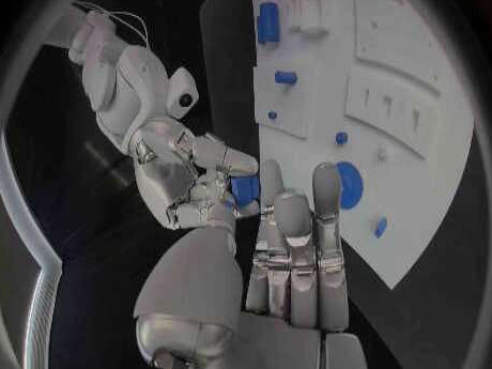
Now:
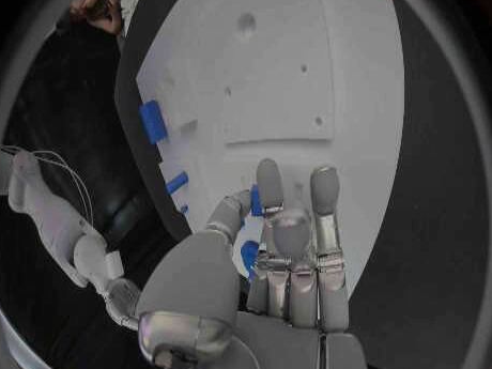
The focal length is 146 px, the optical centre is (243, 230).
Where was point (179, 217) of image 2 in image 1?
[248, 135]
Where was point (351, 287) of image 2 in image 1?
[428, 235]
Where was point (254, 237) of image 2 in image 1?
[350, 159]
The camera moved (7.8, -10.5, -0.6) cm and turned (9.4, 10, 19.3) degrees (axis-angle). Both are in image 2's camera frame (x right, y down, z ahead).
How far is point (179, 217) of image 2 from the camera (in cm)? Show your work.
Same point in image 1: (248, 135)
Lens distortion: too large to triangulate
Estimated depth ≈ 42.2 cm
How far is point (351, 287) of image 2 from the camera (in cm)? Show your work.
Same point in image 1: (428, 235)
Lens distortion: too large to triangulate
Estimated depth ≈ 14.1 cm
